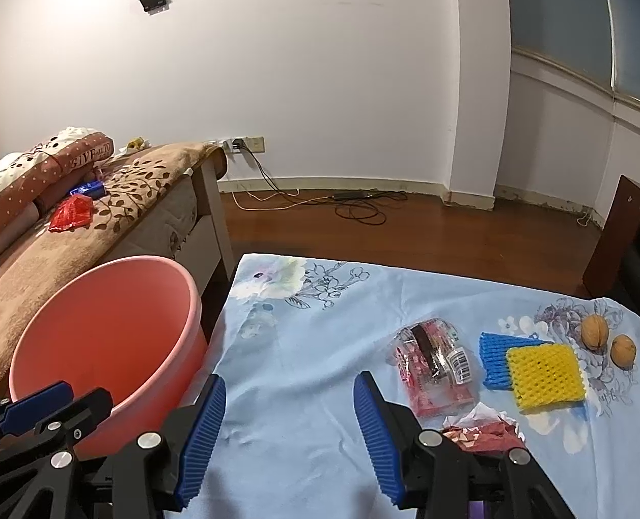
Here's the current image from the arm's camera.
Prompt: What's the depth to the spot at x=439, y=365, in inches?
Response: About 8.6 inches.

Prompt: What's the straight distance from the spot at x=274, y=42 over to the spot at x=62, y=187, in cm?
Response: Roughly 123.2 centimetres.

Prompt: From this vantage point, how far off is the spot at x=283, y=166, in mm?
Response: About 1693 millimetres from the camera.

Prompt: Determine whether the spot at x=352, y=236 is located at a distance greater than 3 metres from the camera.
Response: no

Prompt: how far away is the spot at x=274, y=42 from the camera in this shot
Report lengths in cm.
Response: It's about 128.9 centimetres away.

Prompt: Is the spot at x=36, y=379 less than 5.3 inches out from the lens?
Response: no

